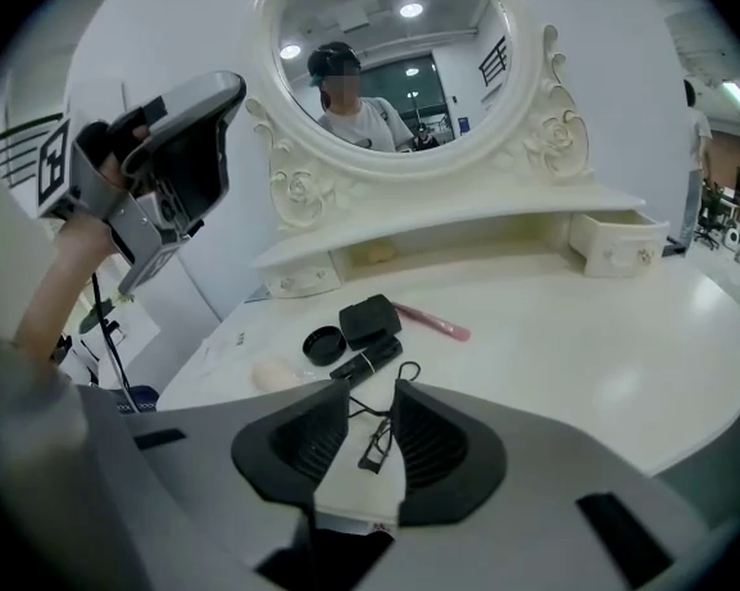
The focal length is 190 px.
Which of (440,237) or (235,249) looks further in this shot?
(235,249)

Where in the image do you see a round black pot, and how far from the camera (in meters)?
(323, 342), 0.231 meters

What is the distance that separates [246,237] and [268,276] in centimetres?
26.0

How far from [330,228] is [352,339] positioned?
25.7cm

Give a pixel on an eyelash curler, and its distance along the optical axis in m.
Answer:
(377, 439), 0.130 m

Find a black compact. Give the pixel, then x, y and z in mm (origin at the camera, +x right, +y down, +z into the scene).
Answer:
(370, 318), at (0, 27, 227)

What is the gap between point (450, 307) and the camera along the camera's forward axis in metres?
0.23

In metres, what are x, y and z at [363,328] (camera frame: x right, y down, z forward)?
(-0.007, 0.037, 0.216)

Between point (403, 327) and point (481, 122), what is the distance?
360 mm

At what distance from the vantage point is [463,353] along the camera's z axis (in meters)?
0.17

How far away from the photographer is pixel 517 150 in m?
0.24

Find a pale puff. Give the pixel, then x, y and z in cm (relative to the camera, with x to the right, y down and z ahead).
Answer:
(272, 374), at (-10.0, 8.2, 18.2)

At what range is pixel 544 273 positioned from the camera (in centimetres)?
21.5

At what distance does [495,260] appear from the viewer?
0.912ft

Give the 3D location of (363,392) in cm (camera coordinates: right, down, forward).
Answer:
(-0.6, 9.1, 17.1)

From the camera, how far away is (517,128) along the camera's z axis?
0.21 m

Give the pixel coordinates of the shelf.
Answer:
(480, 223)

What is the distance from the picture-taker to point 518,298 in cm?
20.1

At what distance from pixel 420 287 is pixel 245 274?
59.8 cm

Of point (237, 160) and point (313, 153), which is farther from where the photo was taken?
point (237, 160)

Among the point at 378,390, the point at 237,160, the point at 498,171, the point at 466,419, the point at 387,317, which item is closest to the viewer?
the point at 466,419

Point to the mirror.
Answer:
(377, 51)

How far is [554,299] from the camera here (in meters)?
0.18
